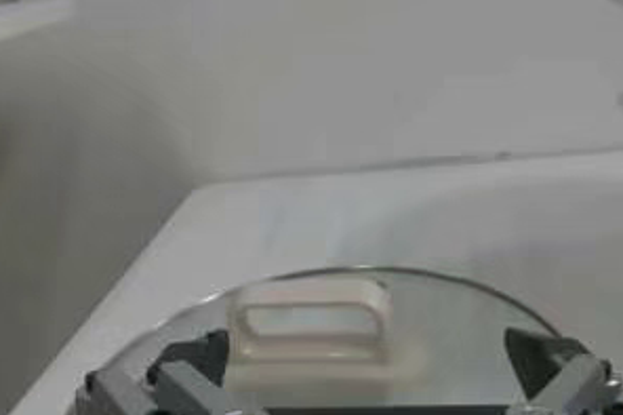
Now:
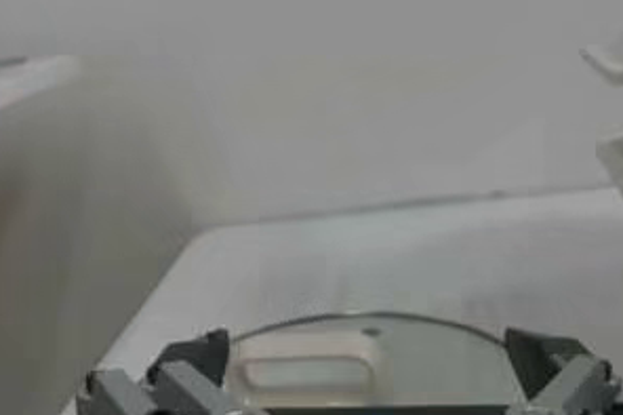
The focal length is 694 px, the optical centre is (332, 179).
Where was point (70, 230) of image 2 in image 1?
[63, 183]
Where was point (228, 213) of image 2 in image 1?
[226, 169]
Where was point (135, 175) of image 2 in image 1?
[132, 128]
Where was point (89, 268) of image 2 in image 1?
[82, 222]
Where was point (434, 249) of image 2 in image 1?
[439, 208]
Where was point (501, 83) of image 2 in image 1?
[513, 40]
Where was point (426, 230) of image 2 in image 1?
[430, 190]
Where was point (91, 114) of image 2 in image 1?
[87, 63]
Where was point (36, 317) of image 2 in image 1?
[28, 271]
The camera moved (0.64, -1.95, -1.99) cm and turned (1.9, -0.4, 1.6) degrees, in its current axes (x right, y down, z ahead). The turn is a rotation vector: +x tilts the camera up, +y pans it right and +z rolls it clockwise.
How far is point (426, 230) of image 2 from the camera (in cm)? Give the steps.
In image 1: (430, 190)
Lens distortion: small
Corrected for the turn = (430, 190) rotated by (-1.9, 0.4, -1.6) degrees = (436, 210)
Shift in y = 210 − 230 = -20 px
Pixels from centre = 210 − 179 = 31 px
Depth = (focal length × move down − pixels from centre × move ahead) / shift = (694 × (-1.95) − 31 × (-1.99)) / (-20) = (-1353.3 − (-61.69)) / (-20) = -1291.61 / (-20) = 64.6 cm
